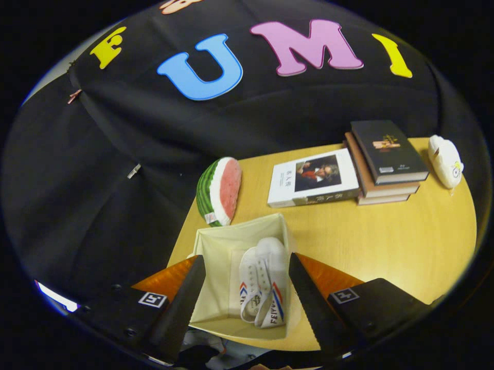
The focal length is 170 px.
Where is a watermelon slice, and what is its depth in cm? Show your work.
Location: (218, 184)
Opposite edges: (197, 187), (237, 194)
Size in the image = sqrt((237 - 197)**2 + (194 - 187)**2) = 41 px
Physical size ~ 14.8 cm
Distance from the camera = focal length * physical size / size in the image = 170 * 14.8 / 41 = 61.4 cm
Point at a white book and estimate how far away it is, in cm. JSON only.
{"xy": [315, 179], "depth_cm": 48.9}
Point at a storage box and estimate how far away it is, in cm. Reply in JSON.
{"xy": [223, 242], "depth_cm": 43.6}
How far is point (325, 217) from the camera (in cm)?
45.3
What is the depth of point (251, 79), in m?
0.536
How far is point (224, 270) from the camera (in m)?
0.434
